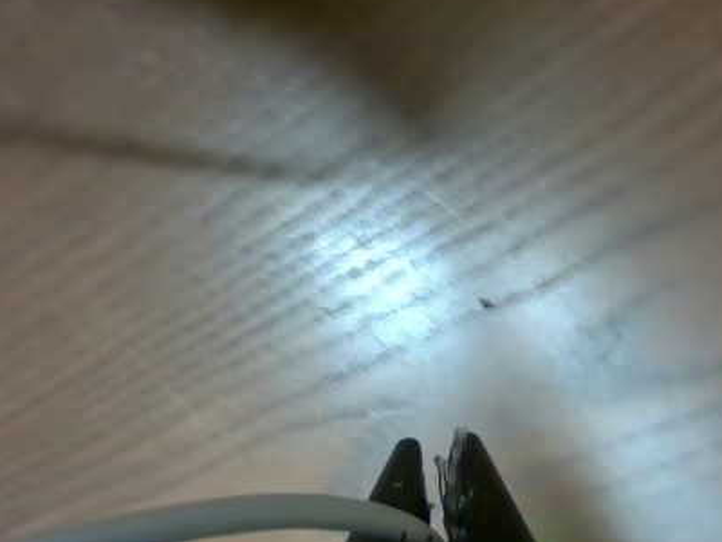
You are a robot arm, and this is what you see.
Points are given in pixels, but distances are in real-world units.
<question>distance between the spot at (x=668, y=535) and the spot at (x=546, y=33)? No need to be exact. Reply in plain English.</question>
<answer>I'd say 19 centimetres.</answer>
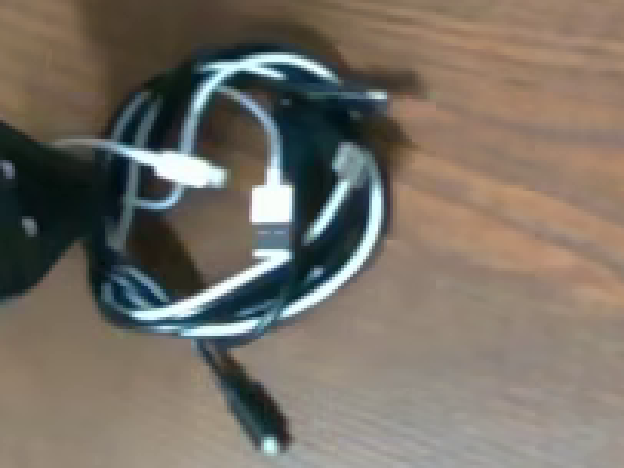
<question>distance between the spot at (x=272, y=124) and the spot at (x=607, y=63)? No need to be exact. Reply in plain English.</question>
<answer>I'd say 12 centimetres.</answer>
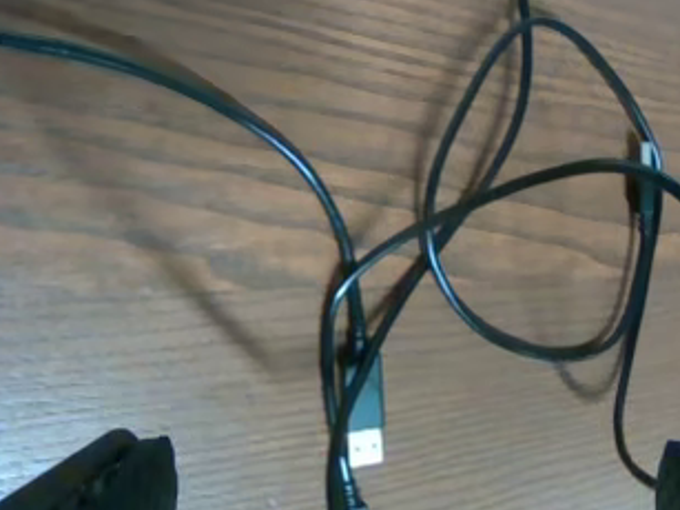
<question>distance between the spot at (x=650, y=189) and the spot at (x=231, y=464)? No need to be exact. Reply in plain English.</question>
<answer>I'd say 23 centimetres.</answer>
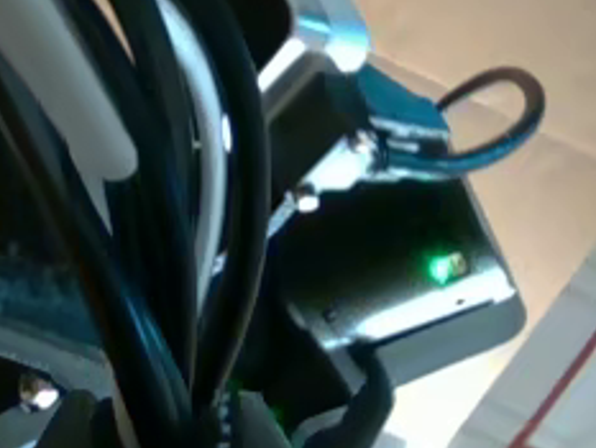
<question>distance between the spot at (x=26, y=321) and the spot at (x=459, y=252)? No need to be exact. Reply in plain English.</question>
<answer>I'd say 13 centimetres.</answer>
